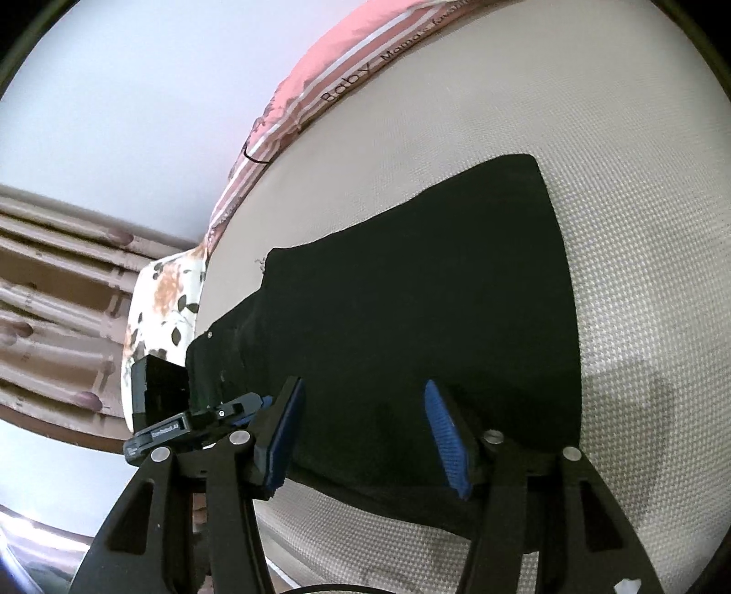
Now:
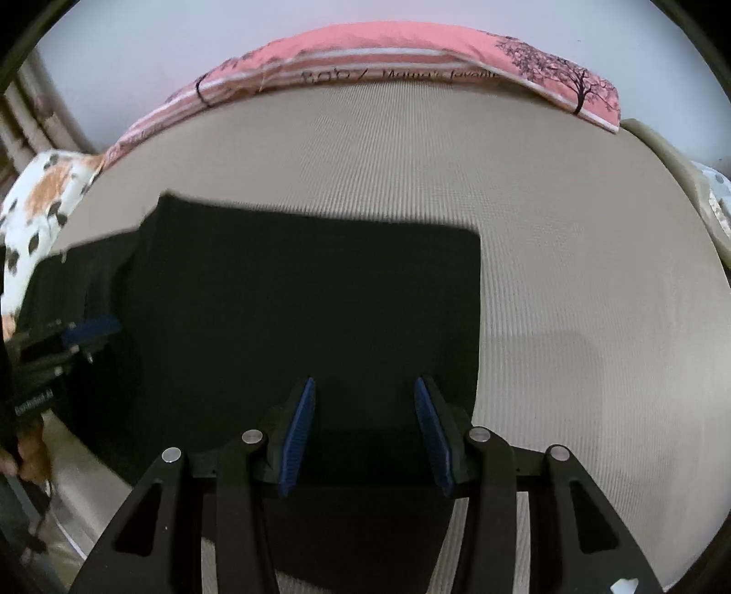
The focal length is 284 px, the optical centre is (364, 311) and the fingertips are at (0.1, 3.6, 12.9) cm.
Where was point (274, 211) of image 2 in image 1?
[361, 221]
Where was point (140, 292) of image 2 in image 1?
[282, 333]
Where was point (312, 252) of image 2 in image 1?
[400, 243]
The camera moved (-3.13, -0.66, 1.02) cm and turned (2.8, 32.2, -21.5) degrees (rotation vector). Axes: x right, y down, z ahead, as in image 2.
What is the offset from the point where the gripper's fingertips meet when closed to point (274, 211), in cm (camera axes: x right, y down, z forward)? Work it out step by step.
In image 1: (361, 221)
Lens distortion: too large to triangulate
Estimated depth ≈ 17.6 cm
Right of the camera ≈ -6.1 cm
Down from the camera ≈ -6.7 cm
From the fingertips = (right, down, depth) − fingertips = (-6.1, -6.7, 17.6) − (0.1, 3.6, 12.9) = (-6.2, -10.3, 4.7) cm
Would closing now pinch that exact spot? no
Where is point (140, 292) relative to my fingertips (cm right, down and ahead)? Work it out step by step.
In image 1: (282, 333)
Lens distortion: too large to triangulate
Estimated depth ≈ 15.8 cm
Right of the camera ≈ -16.3 cm
Down from the camera ≈ -1.4 cm
From the fingertips = (right, down, depth) − fingertips = (-16.3, -1.4, 15.8) − (0.1, 3.6, 12.9) = (-16.4, -5.0, 2.9) cm
Would closing now pinch that exact spot? no
